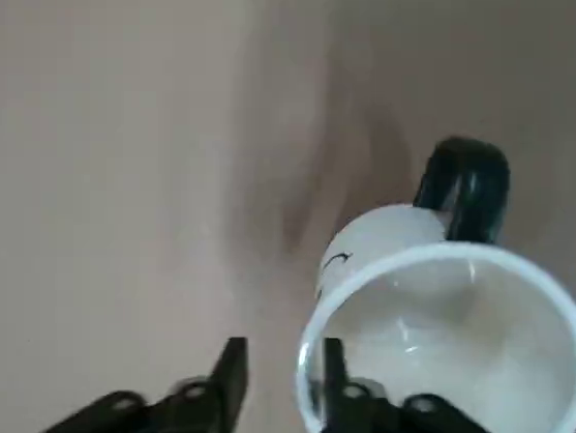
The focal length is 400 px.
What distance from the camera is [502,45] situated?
18.0 cm

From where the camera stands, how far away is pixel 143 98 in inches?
7.90

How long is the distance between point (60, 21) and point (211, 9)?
73mm

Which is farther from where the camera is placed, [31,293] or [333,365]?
[31,293]

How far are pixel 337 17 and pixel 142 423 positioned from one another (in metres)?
0.176

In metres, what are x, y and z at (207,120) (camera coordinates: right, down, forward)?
(-0.039, -0.047, 0.200)

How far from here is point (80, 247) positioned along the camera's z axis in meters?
0.221

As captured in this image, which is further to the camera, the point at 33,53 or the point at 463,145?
the point at 33,53

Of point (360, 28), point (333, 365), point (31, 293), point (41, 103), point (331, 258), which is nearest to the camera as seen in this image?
point (333, 365)

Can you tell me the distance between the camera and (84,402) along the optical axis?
24.4 cm

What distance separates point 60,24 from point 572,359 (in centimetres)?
25.4

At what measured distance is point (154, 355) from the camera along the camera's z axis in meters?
0.232

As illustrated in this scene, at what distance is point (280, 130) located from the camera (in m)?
0.198

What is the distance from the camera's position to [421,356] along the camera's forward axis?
18.0 centimetres

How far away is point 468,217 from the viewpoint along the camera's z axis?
0.127 m

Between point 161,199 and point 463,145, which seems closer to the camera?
point 463,145

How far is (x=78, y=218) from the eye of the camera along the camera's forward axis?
218 millimetres

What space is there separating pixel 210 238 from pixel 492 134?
150 millimetres

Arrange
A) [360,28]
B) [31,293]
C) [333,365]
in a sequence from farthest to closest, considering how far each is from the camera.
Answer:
[31,293] > [360,28] > [333,365]

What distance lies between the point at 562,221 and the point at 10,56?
28.3 centimetres

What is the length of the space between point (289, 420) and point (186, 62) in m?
0.203

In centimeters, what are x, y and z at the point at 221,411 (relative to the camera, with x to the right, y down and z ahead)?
(-1.9, 5.6, 11.4)

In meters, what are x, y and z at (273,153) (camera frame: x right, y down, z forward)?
(-0.007, -0.031, 0.200)
